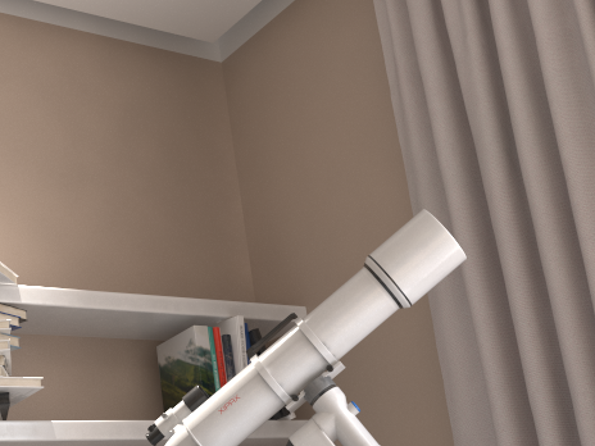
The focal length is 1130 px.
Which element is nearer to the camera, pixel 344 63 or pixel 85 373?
pixel 85 373

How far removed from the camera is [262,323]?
3121 millimetres

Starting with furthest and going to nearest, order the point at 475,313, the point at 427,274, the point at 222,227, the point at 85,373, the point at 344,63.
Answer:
1. the point at 222,227
2. the point at 344,63
3. the point at 85,373
4. the point at 475,313
5. the point at 427,274

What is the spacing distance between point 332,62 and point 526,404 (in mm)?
1228

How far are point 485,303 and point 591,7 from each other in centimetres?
66

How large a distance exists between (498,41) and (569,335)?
0.68 m

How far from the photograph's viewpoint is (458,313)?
8.52 ft

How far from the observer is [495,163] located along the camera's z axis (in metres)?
2.48

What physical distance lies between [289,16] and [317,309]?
160 cm

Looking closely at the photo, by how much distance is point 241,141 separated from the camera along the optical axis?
11.6 feet

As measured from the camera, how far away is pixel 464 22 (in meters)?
2.63

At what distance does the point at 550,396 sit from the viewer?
2288 mm

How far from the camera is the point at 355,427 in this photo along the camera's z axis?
1935 millimetres

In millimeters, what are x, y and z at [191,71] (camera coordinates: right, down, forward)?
(-335, -482, 3581)

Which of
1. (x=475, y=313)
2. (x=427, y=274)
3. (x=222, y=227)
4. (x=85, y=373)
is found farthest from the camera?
(x=222, y=227)

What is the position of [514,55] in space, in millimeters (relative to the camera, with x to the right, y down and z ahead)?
(475, -365, 2478)

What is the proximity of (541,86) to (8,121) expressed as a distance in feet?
4.80

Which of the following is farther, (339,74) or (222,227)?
(222,227)

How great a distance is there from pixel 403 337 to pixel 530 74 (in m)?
0.77

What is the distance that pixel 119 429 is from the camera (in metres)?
2.69

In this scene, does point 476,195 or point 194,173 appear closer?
point 476,195

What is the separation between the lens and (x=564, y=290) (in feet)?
7.46

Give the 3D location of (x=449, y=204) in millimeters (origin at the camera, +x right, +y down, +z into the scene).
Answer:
(345, -42, 2573)
